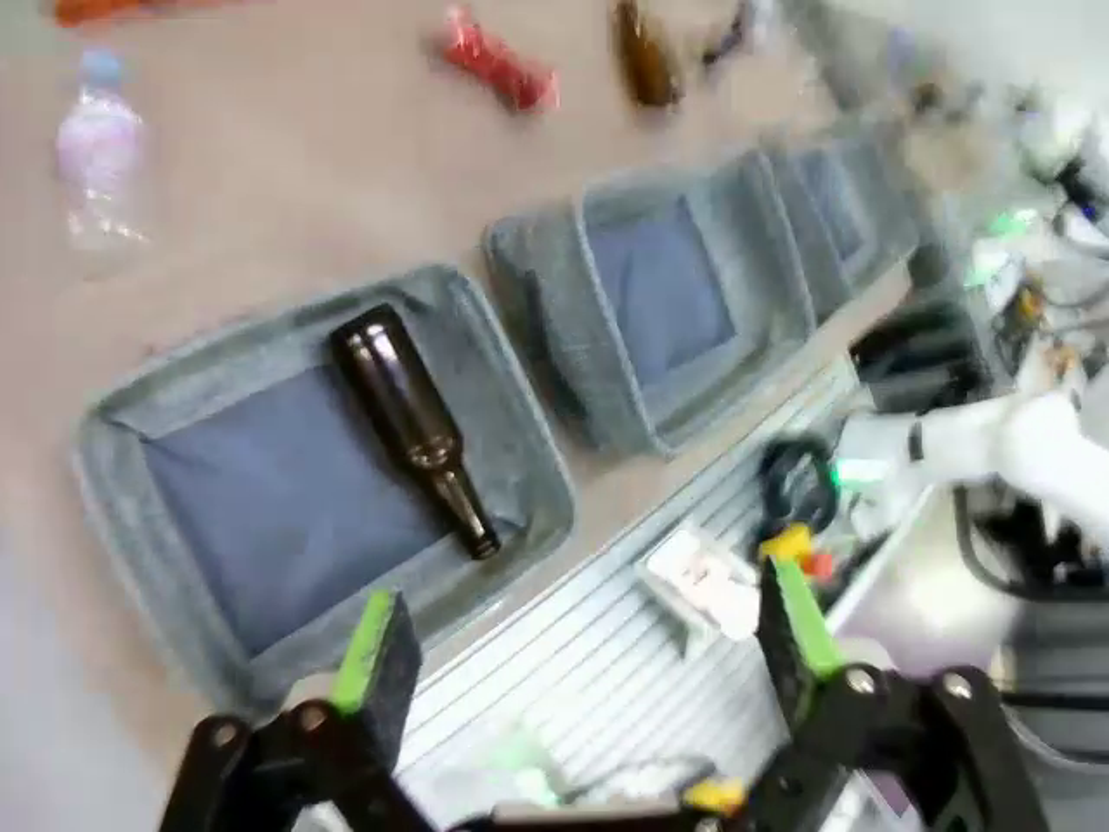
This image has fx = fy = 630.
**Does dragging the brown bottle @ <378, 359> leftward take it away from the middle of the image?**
yes

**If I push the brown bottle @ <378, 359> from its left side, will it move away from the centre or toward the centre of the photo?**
toward the centre

